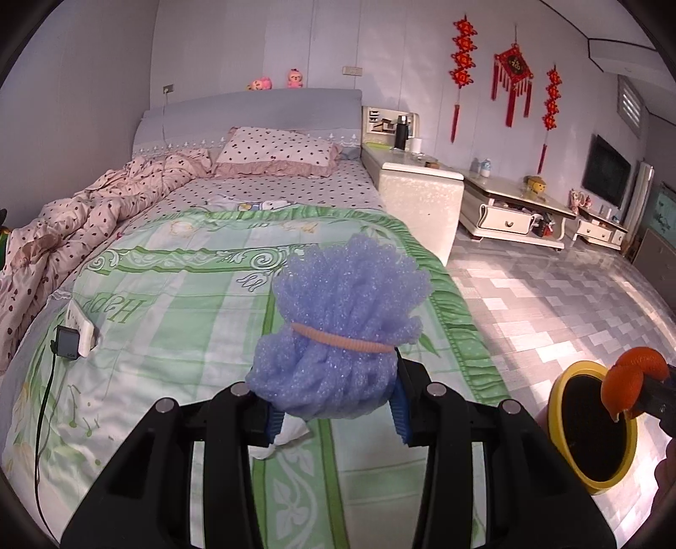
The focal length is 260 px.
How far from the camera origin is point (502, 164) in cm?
215.0

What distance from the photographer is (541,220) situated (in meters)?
1.919

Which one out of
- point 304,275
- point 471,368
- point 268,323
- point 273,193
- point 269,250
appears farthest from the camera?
point 273,193

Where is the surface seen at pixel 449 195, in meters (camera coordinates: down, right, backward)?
(-0.402, 0.560, -1.194)

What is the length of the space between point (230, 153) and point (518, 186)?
2586 mm

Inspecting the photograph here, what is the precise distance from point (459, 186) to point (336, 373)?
4.431 feet

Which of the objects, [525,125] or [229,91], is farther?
[525,125]

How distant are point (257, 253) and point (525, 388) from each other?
1154 mm

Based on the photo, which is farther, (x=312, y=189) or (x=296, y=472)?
(x=312, y=189)

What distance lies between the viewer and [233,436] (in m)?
0.054

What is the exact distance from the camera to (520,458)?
0.136 ft

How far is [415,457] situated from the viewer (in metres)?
0.244

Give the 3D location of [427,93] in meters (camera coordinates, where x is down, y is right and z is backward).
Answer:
(-1.601, 0.782, -1.792)

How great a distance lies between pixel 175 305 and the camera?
44.9cm

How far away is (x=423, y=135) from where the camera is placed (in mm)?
2031

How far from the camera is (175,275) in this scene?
524 millimetres

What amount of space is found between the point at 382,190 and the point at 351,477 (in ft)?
3.799

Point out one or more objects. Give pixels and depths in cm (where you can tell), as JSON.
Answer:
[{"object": "white crumpled tissue", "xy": [281, 441], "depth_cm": 24.9}, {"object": "black charger", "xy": [74, 334]}, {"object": "green bedspread", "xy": [169, 338], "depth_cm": 38.2}, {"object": "yellow trash bin", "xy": [593, 440]}, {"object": "white bedside cabinet", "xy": [418, 190], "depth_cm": 118.5}, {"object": "rumpled dotted quilt", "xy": [64, 220]}]
